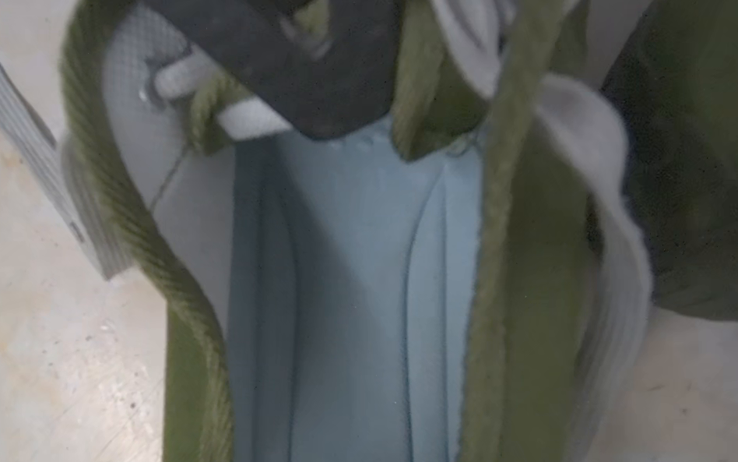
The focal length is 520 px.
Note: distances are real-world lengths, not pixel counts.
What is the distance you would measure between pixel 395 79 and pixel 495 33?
17mm

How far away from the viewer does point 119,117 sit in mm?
81

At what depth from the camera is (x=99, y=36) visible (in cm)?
7.6

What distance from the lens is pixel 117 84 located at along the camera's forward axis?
0.080m

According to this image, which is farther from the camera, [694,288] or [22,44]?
[22,44]

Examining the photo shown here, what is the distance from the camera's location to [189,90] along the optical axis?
0.288 feet

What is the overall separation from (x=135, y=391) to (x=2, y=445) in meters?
0.047

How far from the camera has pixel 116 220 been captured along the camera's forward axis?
80 mm

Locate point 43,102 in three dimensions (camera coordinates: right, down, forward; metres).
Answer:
(-0.110, -0.040, 0.166)

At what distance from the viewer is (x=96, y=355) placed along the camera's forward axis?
0.489 feet

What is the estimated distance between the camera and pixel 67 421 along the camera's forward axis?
0.477 ft

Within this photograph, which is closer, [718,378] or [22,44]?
[718,378]

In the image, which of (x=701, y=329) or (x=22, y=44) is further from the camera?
(x=22, y=44)

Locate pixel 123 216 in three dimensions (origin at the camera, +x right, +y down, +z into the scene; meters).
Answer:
(-0.040, -0.002, 0.080)

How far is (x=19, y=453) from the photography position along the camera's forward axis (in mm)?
144

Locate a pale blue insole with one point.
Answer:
(353, 359)

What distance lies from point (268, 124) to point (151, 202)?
0.079 ft

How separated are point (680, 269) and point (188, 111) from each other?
0.340ft
